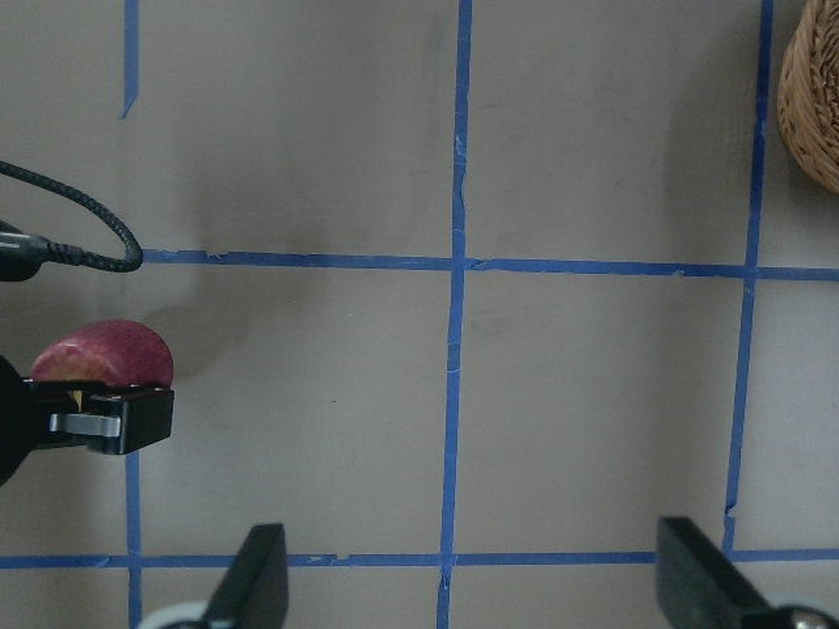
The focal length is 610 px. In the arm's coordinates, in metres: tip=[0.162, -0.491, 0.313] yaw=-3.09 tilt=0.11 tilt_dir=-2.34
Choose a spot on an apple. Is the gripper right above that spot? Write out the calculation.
Apple: pixel (118, 353)
Spot straight below the gripper: (409, 379)
Offset right in the picture ≈ -0.181 m
Offset up in the picture ≈ 0.032 m
Picture right, in the arm's axes = (cos(yaw), sin(yaw)) = (cos(-3.09), sin(-3.09)) = (-0.999, -0.052)
Picture up, in the arm's axes = (-sin(yaw), cos(yaw)) = (0.052, -0.999)
Move = offset right * picture right + offset up * picture up = -0.181 * (-0.999, -0.052) + 0.032 * (0.052, -0.999) = (0.182, -0.023) m
Target = tip + move = (0.162, -0.491) + (0.182, -0.023) = (0.344, -0.514) m
Length of the move = sqrt(0.182^2 + (-0.023)^2) = 0.183 m
Lined up (within 0.02 m)? 0.183 >= 0.02, so no
